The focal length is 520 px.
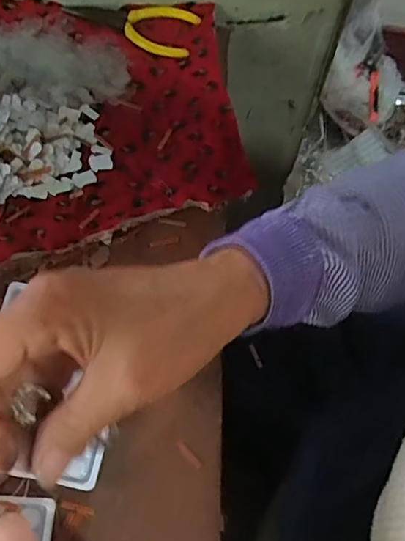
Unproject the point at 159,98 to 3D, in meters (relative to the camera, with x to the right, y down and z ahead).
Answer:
(-0.038, -0.144, 0.472)

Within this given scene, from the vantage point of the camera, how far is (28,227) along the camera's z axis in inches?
15.83

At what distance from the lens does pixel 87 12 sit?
508 mm

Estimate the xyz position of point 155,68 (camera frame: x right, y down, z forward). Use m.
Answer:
(-0.042, -0.173, 0.486)

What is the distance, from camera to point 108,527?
0.311 metres

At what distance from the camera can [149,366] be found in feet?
0.700

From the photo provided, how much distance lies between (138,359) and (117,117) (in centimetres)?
29.7

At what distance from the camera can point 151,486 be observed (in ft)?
1.066

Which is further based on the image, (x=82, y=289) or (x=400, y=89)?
(x=400, y=89)

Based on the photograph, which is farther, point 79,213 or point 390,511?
point 79,213

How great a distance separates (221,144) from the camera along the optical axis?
0.442m

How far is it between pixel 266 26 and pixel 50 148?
246 mm

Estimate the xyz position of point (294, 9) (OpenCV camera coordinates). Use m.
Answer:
(0.083, -0.235, 0.524)

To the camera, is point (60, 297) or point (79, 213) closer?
point (60, 297)

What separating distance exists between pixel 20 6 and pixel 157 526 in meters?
0.467

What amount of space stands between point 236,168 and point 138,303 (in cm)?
24.6

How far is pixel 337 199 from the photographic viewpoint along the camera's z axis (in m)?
0.292

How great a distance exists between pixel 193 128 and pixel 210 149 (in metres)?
0.026

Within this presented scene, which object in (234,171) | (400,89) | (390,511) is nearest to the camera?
(390,511)

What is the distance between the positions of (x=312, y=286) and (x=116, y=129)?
25.4 centimetres

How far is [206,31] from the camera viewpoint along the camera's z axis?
0.497 m

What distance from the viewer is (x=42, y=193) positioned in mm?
418

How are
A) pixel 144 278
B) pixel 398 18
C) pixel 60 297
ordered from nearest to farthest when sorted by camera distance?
pixel 60 297 < pixel 144 278 < pixel 398 18
